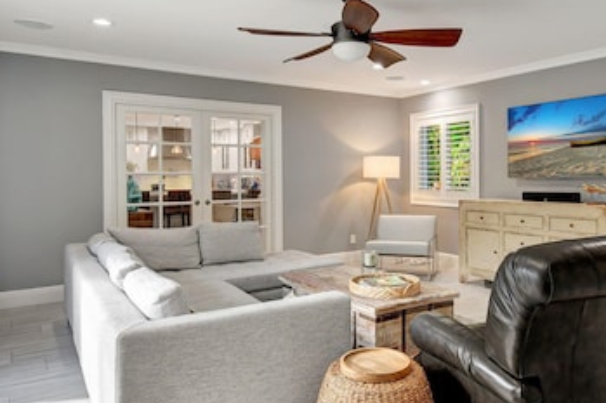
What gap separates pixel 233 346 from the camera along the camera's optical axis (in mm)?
2114

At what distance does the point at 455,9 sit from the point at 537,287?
8.69 feet

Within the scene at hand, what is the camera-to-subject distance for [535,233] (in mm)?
4673

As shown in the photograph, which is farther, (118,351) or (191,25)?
(191,25)

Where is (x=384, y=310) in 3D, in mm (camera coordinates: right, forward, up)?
(472, 2847, -605)

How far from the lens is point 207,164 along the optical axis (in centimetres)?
591

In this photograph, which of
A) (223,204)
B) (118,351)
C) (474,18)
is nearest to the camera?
(118,351)

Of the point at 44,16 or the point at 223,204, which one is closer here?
the point at 44,16

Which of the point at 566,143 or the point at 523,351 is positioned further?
the point at 566,143

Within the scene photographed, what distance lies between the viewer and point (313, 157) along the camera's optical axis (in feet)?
21.4

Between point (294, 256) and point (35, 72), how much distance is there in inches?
117

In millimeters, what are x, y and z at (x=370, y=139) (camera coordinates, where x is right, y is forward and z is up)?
(966, 6917, 859)

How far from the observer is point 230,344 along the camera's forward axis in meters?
2.11

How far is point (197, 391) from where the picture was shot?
2.06 m

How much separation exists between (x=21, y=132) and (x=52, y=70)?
65cm

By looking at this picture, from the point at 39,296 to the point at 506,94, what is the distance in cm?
517

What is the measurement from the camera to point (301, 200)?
6.47 metres

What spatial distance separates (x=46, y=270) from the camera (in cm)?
523

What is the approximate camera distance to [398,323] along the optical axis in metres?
2.91

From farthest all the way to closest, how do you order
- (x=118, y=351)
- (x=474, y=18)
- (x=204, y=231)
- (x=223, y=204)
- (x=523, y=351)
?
(x=223, y=204) → (x=204, y=231) → (x=474, y=18) → (x=118, y=351) → (x=523, y=351)

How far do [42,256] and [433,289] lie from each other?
381 cm

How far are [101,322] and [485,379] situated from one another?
5.10 feet

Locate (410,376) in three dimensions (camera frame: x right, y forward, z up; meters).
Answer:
(0.41, 1.87, -0.64)
